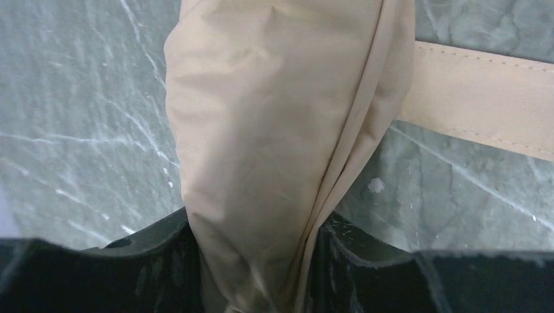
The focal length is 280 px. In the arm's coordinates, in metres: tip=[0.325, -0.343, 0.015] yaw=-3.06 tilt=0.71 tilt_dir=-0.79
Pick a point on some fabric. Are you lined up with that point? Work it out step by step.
Fabric: at (479, 99)
Where the gripper would land if it went straight down: (276, 181)
Error right in the picture ≈ 0.085 m
Error up in the picture ≈ 0.054 m
Picture right, in the arm's axes = (cos(yaw), sin(yaw)) = (cos(-3.06), sin(-3.06)) = (-0.997, -0.082)
Picture up, in the arm's axes = (-sin(yaw), cos(yaw)) = (0.082, -0.997)
Move = error right * picture right + error up * picture up = 0.085 * (-0.997, -0.082) + 0.054 * (0.082, -0.997) = (-0.080, -0.061) m
Target = tip + move = (0.325, -0.343) + (-0.080, -0.061) = (0.245, -0.404) m
Length of the move = sqrt((-0.080)^2 + (-0.061)^2) = 0.101 m
Lined up (within 0.02 m)? 0.101 >= 0.02, so no
